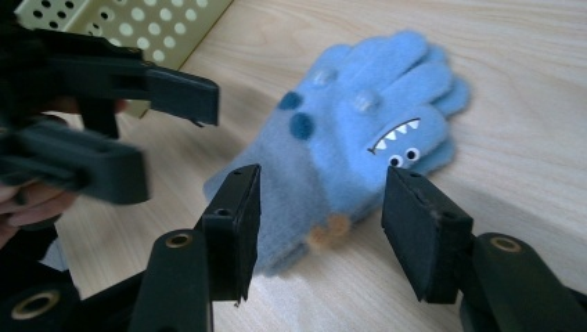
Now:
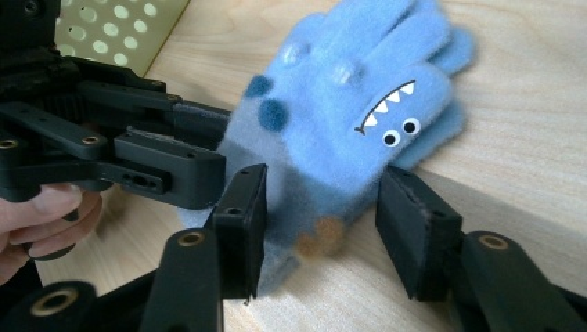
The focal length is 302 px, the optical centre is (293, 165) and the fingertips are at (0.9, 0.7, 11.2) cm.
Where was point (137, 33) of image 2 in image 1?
[176, 34]
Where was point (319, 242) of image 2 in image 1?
[329, 234]
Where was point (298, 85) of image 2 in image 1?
[325, 104]
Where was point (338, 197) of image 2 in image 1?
[349, 199]
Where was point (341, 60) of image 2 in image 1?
[362, 91]
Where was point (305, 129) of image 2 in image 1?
[328, 141]
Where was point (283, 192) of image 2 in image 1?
[302, 190]
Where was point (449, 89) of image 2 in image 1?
[445, 129]
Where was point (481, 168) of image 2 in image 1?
[461, 192]
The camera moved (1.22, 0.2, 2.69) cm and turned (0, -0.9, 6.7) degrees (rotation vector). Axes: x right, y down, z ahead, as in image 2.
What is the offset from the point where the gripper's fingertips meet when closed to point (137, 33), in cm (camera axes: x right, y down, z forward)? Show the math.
Match in image 1: (176, 34)
Lens distortion: small
Corrected for the turn = (176, 34) rotated by (0, 0.9, -6.7) degrees = (167, 49)
Disparity in x = 167 - 137 = 30 px
Pixels from centre = 167 - 293 = -126 px
Depth = (focal length · move right - pixels from centre · move ahead) / disparity = (302 · 1.22 - (-126) · 2.69) / 30 = (368.44 - (-338.94)) / 30 = 707.38 / 30 = 23.6 cm
Right of the camera = (x - centre x) · depth / focal length = (137 - 293) · 23.6 / 302 = -12.2 cm
Down from the camera = (y - centre y) · depth / focal length = (33 - 165) · 23.6 / 302 = -10.3 cm
Offset = (right, down, depth) - fingertips = (-12.2, -10.3, 23.6) - (0.9, 0.7, 11.2) = (-13.1, -11.0, 12.4) cm
Would the fingertips close on that exact spot? no
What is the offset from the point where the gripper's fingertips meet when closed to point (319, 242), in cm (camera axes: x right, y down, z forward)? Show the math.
Match in image 1: (329, 234)
Lens distortion: small
Corrected for the turn = (329, 234) rotated by (0, 0.9, -6.7) degrees = (342, 229)
Disparity in x = 342 - 319 = 23 px
Pixels from centre = 342 - 293 = 49 px
Depth = (focal length · move right - pixels from centre · move ahead) / disparity = (302 · 1.22 - 49 · 2.69) / 23 = (368.44 - 131.81) / 23 = 236.63 / 23 = 10.3 cm
Right of the camera = (x - centre x) · depth / focal length = (319 - 293) · 10.3 / 302 = 0.9 cm
Down from the camera = (y - centre y) · depth / focal length = (242 - 165) · 10.3 / 302 = 2.6 cm
Offset = (right, down, depth) - fingertips = (0.9, 2.6, 10.3) - (0.9, 0.7, 11.2) = (0.0, 1.9, -0.9) cm
Would the fingertips close on that exact spot? maybe
